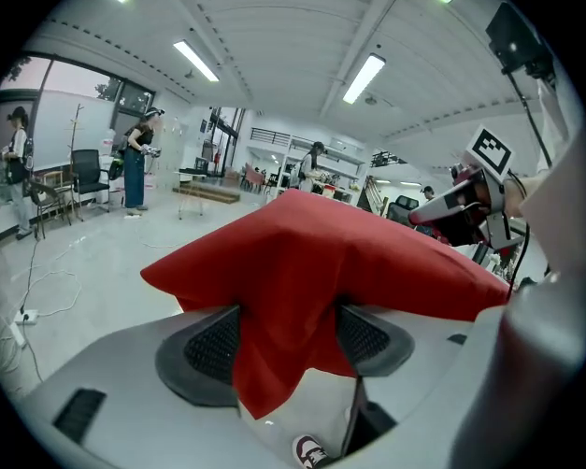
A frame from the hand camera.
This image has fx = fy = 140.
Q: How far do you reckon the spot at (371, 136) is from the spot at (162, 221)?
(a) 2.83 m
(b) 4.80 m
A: b
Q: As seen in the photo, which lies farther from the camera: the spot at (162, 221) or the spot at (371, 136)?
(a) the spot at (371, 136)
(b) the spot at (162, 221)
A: a
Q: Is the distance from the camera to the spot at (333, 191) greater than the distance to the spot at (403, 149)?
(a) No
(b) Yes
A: a
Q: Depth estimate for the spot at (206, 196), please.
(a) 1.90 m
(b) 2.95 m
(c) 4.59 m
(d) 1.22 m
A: b
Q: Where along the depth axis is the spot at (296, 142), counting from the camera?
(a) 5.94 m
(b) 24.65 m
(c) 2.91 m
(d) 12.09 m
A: c
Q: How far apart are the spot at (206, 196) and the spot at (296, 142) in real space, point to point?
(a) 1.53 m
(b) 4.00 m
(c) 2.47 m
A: c
